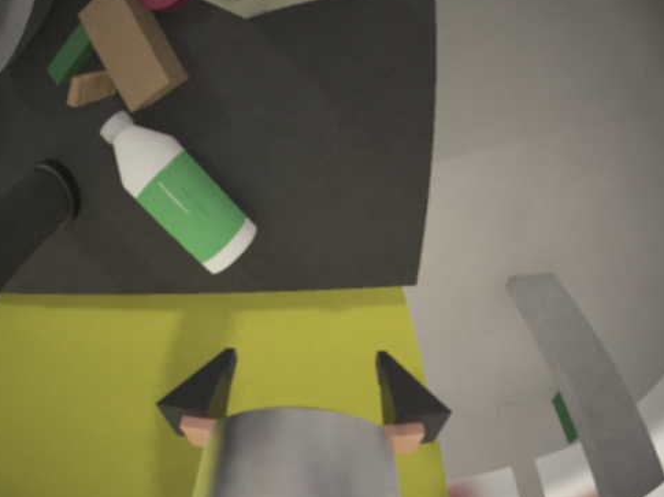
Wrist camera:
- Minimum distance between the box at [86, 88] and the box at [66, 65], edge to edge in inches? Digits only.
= 1.3
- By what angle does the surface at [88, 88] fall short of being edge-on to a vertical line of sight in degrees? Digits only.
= 0
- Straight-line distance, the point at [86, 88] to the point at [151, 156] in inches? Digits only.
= 3.6
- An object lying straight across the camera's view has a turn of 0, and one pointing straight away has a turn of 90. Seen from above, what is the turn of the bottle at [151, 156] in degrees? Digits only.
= 55
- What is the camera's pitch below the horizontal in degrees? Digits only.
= 56
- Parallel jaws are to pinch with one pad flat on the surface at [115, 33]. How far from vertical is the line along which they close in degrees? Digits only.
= 0
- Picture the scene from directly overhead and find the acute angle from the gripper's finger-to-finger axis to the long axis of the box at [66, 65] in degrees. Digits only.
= 31
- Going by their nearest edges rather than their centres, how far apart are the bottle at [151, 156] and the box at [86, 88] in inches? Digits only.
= 1.1
